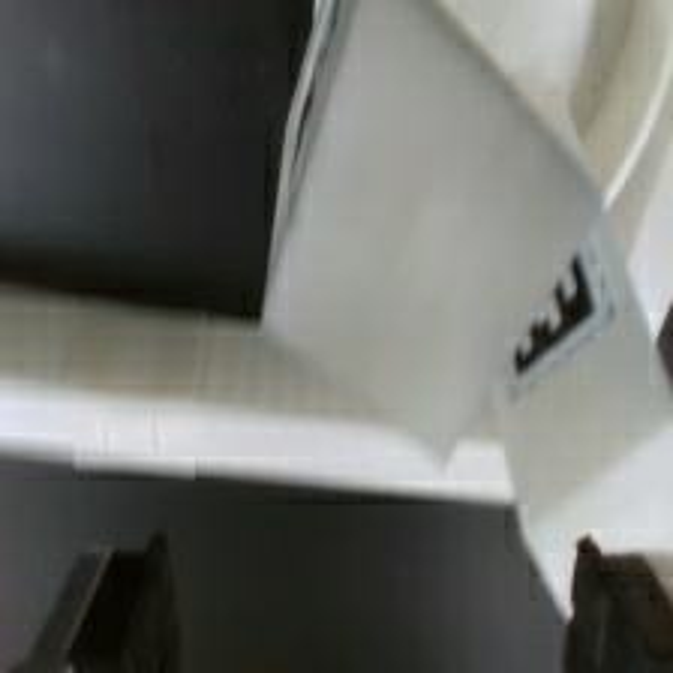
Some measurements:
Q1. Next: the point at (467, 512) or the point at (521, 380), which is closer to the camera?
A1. the point at (521, 380)

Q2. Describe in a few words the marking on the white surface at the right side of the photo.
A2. Blocky black-and-white tag pattern

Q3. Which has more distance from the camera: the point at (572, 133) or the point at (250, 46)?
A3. the point at (250, 46)

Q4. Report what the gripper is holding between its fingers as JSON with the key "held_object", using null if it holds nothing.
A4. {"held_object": null}

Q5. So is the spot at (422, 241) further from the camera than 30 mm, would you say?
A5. yes

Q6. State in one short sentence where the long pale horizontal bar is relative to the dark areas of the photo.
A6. The long pale bar lies between a dark area above it and another dark area below it.

